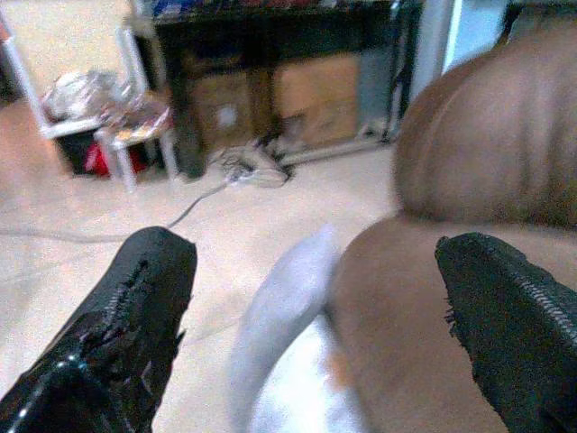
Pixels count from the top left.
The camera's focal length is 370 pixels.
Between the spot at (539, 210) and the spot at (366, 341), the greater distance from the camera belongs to the spot at (539, 210).
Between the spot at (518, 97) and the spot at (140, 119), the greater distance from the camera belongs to the spot at (140, 119).
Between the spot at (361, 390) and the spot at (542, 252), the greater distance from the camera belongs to the spot at (542, 252).
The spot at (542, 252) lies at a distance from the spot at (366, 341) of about 32.7 cm.
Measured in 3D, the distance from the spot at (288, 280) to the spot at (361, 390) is 22.3 cm.
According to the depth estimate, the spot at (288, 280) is 59.4 cm from the camera.
